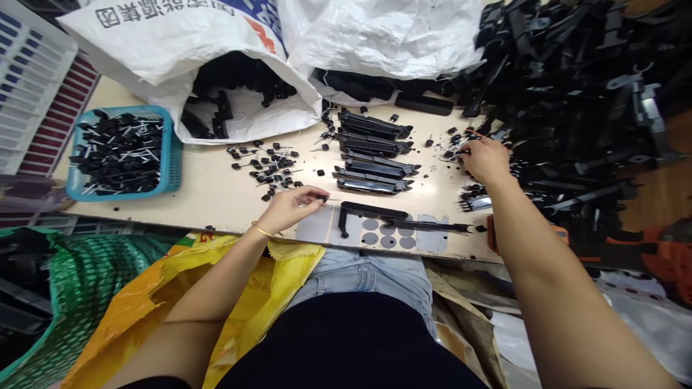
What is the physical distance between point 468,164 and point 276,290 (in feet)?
1.637

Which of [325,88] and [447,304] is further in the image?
[447,304]

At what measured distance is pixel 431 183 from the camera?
0.376 meters

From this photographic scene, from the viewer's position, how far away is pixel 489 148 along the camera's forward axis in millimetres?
301

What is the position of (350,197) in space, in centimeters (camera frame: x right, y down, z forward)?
(1.4, 0.1, 37.0)

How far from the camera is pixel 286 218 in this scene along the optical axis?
24.4 cm

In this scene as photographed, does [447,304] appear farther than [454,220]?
Yes

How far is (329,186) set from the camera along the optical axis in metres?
0.377

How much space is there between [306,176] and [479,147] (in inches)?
13.47

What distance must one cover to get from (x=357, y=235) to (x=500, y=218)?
24.6cm

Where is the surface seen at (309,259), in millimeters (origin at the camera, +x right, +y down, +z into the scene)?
(-76, 180, 373)

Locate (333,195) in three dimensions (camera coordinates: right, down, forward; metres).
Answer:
(-0.025, -0.006, 0.373)

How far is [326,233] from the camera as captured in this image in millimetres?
363

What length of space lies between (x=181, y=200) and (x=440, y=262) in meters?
1.055

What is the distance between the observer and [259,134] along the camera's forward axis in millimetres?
365

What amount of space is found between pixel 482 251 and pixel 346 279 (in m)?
0.294

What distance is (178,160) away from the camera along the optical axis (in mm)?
369

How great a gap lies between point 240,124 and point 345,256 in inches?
18.66

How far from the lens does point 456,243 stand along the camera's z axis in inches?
14.03

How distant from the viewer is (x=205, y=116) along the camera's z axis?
0.393 meters
